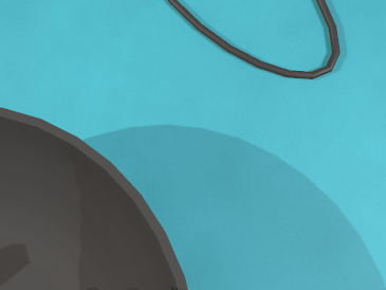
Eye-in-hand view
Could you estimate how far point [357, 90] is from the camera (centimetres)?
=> 23.2 cm
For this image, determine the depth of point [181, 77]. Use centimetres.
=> 23.2 cm
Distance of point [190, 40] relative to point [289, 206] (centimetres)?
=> 7.9 cm
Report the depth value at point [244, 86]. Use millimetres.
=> 231 mm
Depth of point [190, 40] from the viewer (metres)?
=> 0.235 m
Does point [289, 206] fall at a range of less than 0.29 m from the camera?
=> yes
